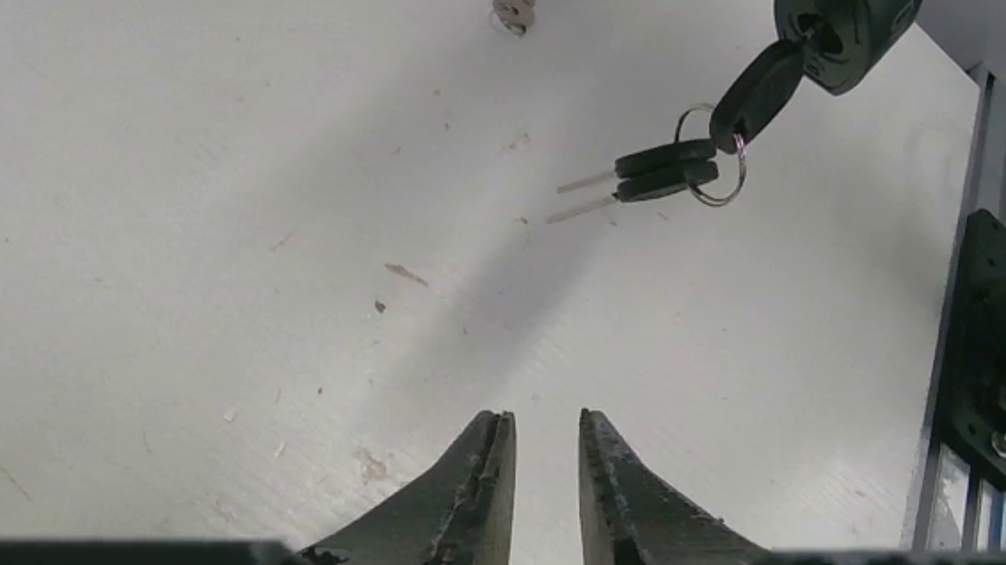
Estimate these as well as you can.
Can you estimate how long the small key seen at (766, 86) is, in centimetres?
2.7 centimetres.
